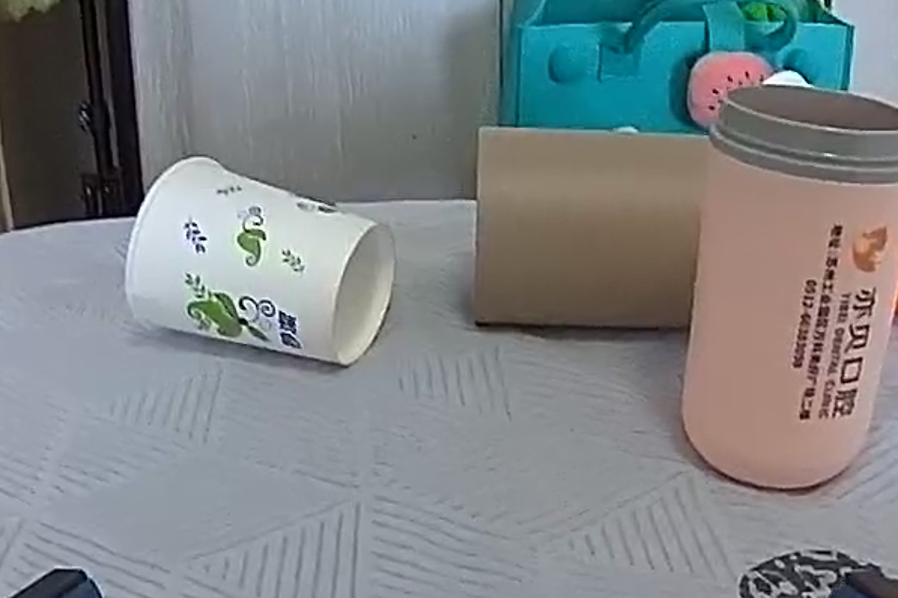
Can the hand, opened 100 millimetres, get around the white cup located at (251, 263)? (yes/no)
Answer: Yes.
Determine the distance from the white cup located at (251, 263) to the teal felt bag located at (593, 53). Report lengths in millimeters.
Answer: 552 millimetres.
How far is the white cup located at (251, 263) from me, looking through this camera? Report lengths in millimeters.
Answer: 383 millimetres.
